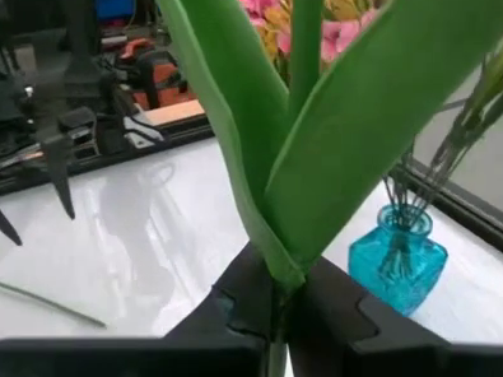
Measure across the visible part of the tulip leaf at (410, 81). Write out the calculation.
True size ≈ 1.9 cm
Edge pixels: (359, 36), (439, 106)
Apparent size = √((439 - 359)² + (106 - 36)²) = 106 px
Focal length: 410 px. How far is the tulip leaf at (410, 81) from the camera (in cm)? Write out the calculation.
Distance = focal length · true size / apparent size = 410 · 1.9 / 106 = 7.3 cm
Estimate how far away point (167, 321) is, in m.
0.434
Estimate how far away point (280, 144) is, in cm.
8.9
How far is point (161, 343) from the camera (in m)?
0.035
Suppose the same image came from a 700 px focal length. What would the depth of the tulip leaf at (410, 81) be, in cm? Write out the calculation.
Distance = focal length · true size / apparent size = 700 · 1.9 / 106 = 12.5 cm
